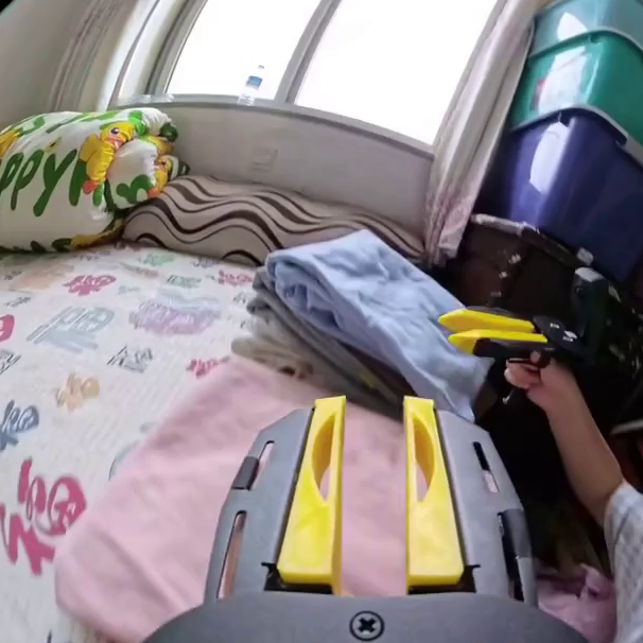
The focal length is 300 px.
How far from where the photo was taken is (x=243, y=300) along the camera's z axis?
67.8 centimetres

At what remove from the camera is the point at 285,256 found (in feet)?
1.268

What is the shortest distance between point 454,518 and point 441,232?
1.008m

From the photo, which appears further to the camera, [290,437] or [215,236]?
[215,236]

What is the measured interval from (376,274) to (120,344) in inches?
17.31

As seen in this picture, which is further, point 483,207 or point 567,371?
point 483,207

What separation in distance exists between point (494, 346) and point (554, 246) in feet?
1.458

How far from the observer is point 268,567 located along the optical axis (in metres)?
0.053

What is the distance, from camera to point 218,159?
1.148 m

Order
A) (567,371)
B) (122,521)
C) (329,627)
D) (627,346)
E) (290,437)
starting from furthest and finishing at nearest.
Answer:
(627,346) → (567,371) → (122,521) → (290,437) → (329,627)

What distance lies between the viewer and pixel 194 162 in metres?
1.141

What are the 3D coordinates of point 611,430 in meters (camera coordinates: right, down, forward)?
(0.833, 0.268, 0.552)

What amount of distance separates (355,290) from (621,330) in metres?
0.756

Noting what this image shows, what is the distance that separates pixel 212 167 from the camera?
1153 millimetres

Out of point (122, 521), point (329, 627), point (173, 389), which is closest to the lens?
point (329, 627)

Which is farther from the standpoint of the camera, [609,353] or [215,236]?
[215,236]

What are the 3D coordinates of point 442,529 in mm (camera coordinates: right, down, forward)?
(28, 50, 56)

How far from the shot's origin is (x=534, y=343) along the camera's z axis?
261 millimetres

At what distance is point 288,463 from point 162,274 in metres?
0.788

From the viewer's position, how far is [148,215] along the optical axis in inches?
35.68

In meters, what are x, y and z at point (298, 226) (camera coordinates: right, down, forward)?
(-0.075, -0.295, 0.929)

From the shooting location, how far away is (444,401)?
1.203 feet

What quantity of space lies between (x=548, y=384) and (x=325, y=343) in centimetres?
30.3
